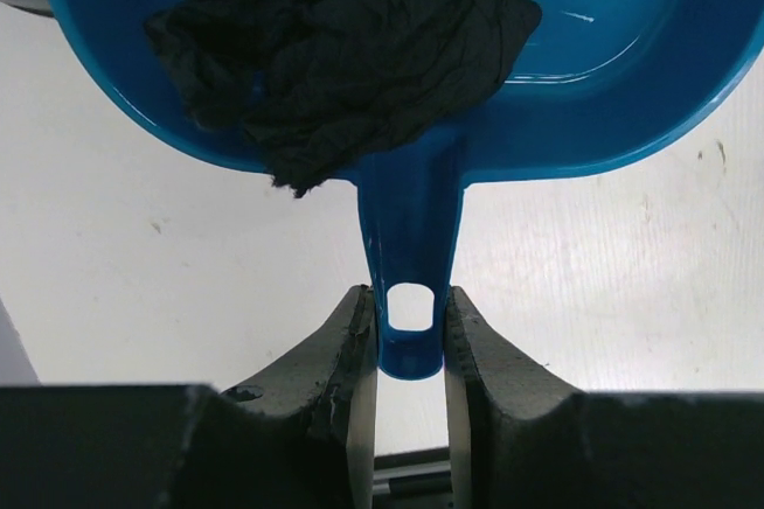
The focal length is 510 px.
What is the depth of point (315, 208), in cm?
40.6
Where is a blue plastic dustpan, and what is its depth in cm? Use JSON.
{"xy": [647, 41], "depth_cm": 9.6}
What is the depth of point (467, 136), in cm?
9.8
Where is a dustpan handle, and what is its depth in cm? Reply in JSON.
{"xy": [410, 190], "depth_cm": 10.4}
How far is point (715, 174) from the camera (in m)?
0.389
